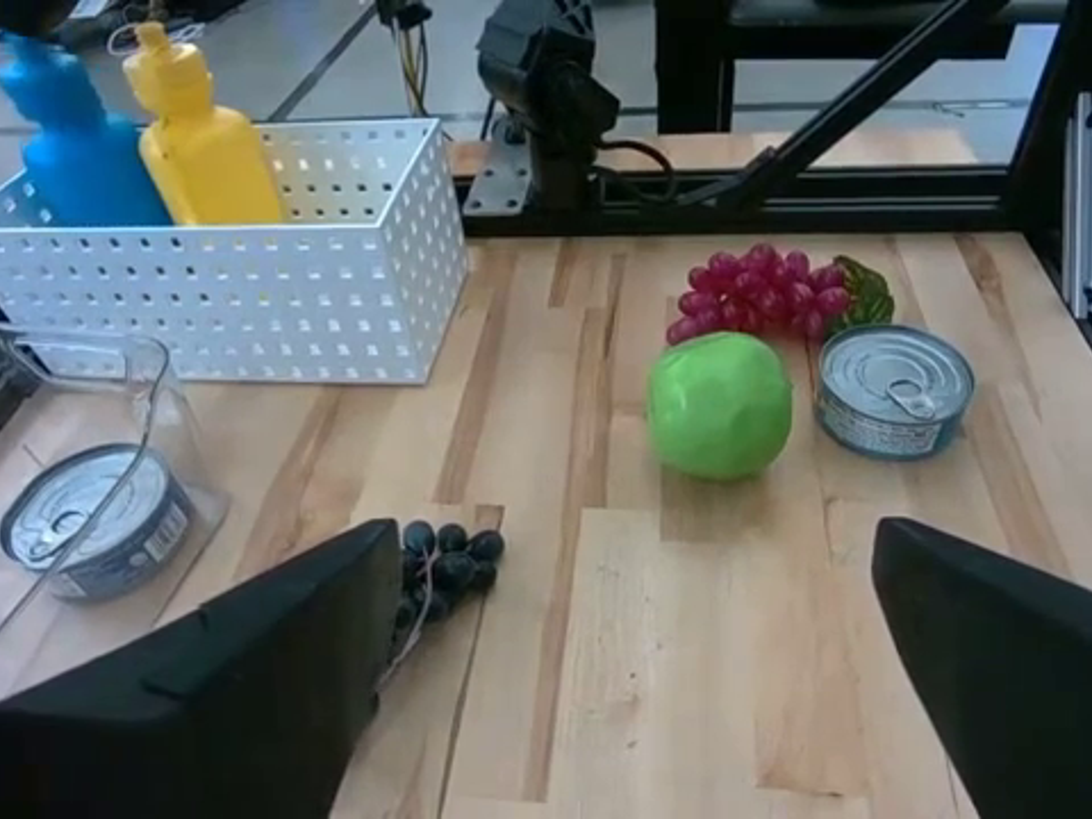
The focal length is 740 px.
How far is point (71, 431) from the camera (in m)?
0.491
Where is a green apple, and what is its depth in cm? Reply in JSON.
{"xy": [717, 406], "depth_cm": 37.3}
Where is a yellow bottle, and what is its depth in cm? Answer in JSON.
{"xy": [201, 151], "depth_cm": 47.0}
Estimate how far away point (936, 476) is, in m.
0.411
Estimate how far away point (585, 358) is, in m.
0.505
